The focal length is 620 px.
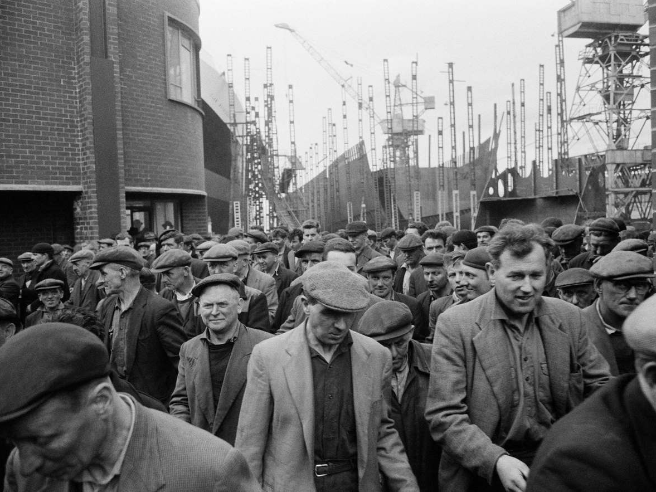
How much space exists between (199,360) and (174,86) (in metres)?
13.1

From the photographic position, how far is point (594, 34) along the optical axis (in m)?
34.9

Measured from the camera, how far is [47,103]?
12.8 m

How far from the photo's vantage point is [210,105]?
29150 mm

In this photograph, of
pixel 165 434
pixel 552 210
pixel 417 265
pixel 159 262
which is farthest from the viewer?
pixel 552 210

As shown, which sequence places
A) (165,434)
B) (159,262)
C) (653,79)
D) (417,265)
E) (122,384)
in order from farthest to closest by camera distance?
(417,265), (159,262), (653,79), (122,384), (165,434)

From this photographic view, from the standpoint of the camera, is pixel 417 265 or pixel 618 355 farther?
pixel 417 265

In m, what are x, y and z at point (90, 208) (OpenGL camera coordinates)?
(-4.93, 0.78, -13.05)

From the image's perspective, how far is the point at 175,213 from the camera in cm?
1638

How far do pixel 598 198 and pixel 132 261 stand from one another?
48.5 feet

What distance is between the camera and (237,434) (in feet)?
10.1

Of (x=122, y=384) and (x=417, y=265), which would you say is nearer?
(x=122, y=384)

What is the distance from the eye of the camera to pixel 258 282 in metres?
6.90

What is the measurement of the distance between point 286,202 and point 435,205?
867cm

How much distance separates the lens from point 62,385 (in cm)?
165

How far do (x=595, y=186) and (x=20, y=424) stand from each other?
1723 centimetres

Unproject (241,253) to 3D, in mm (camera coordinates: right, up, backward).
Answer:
(-1021, -92, -7394)

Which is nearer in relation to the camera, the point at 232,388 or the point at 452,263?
the point at 232,388

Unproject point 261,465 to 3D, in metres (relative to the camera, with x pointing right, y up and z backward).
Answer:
(-0.33, -1.08, -3.07)

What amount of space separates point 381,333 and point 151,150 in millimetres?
12213

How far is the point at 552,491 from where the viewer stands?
155 cm

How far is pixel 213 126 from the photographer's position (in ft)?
97.1

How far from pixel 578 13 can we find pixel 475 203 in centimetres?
1990
